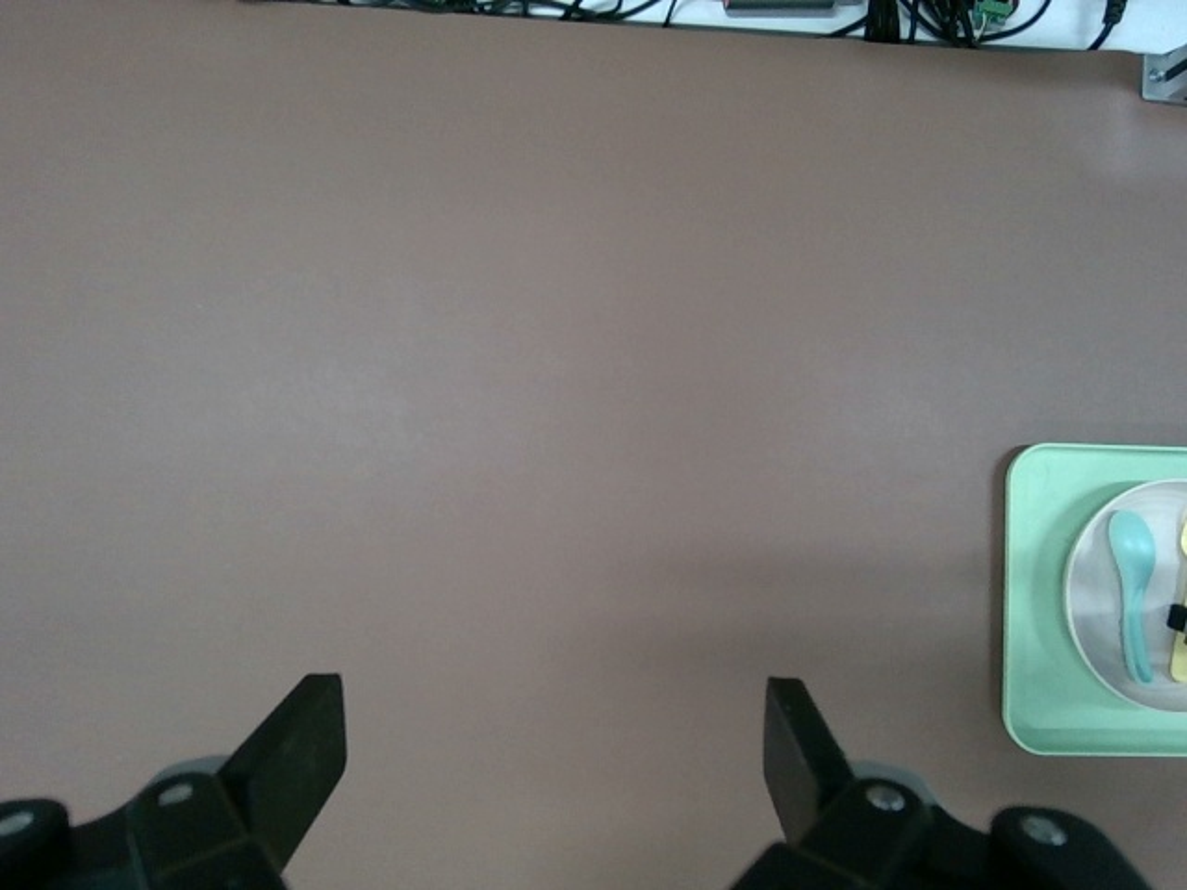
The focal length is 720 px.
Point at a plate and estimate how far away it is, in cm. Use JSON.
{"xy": [1160, 501], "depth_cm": 61.5}
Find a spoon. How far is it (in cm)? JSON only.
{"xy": [1132, 538], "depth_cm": 60.8}
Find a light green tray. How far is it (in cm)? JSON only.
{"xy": [1058, 709], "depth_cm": 61.4}
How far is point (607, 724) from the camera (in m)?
0.59
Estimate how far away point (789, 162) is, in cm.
62.4
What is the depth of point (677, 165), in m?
0.62
